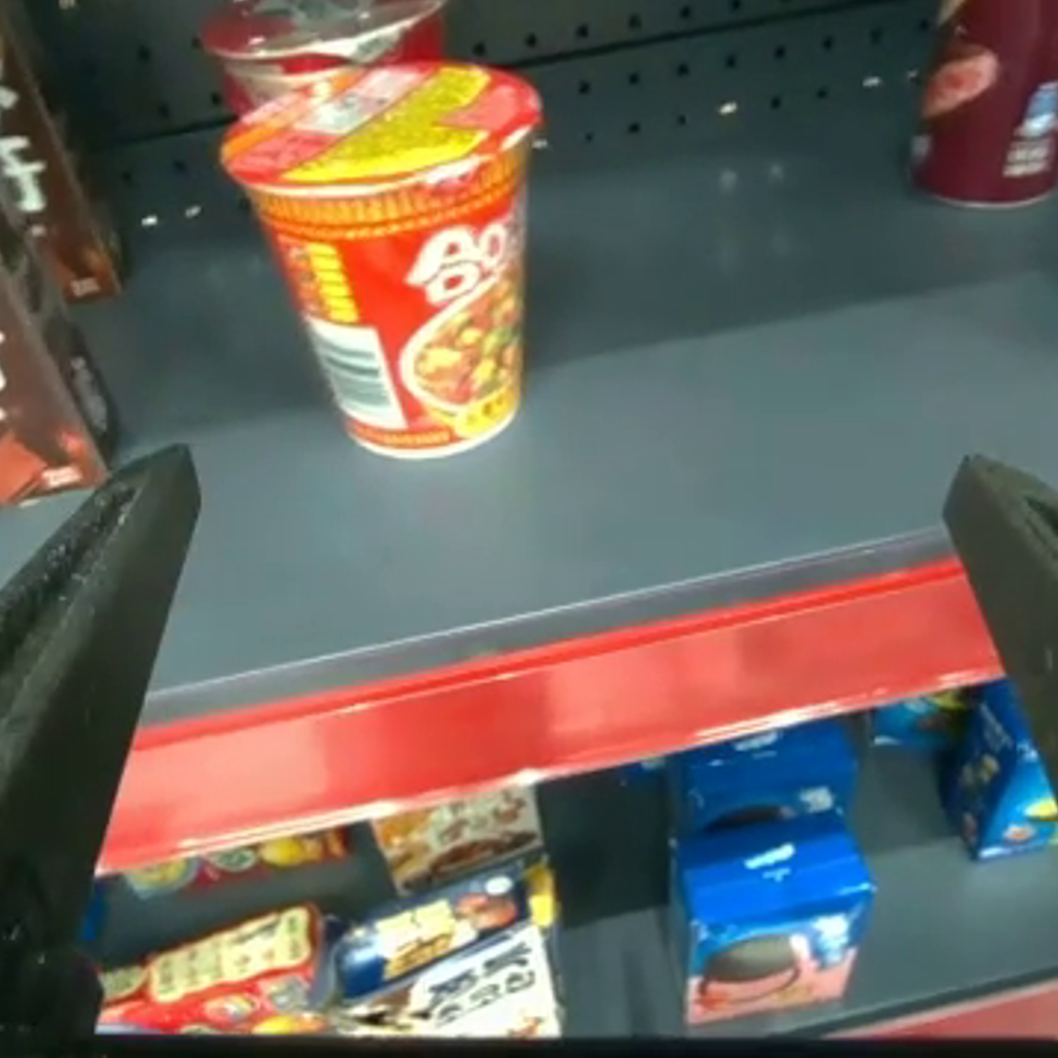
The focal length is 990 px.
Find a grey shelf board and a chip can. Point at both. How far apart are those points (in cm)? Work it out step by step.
Grey shelf board: at (808, 332), depth ≈ 37.4 cm
Chip can: at (373, 161), depth ≈ 26.9 cm
Difference in the image plane ≈ 15.4 cm
Depth difference = 37.4 - 26.9 = 10.5 cm
Distance = sqrt(difference in the image plane^2 + depth difference^2) = sqrt(15.4^2 + 10.5^2) = 18.6 cm
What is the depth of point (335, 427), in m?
0.358
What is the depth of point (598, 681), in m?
0.278
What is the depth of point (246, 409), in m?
0.372
